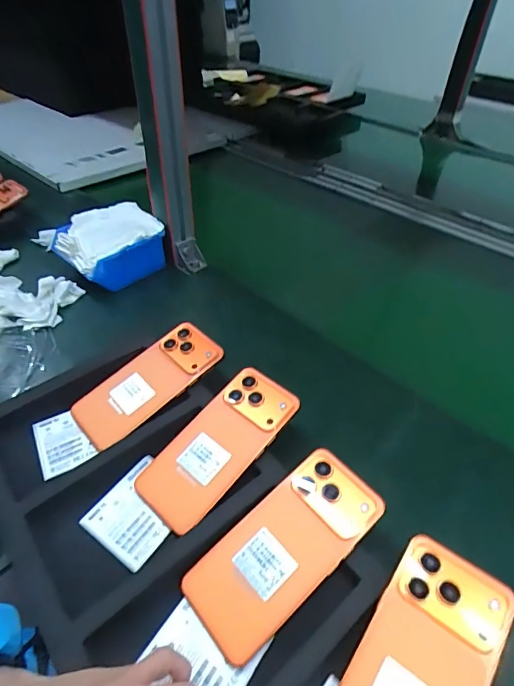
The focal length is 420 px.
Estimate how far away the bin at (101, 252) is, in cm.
65.3
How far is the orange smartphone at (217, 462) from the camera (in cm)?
40.9
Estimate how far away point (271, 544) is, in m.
0.335
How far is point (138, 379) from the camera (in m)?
0.459
